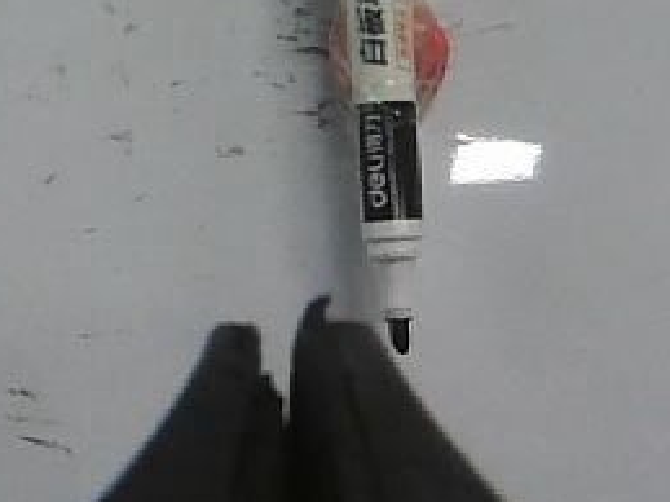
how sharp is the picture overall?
a bit soft and grainy
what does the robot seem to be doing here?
it looks like the gripper is near an uncapped marker, maybe about to pick it up.
Estimate the distance between the camera and the spot at (208, 306). In metres, please.
0.327 m
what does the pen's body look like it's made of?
probably plastic
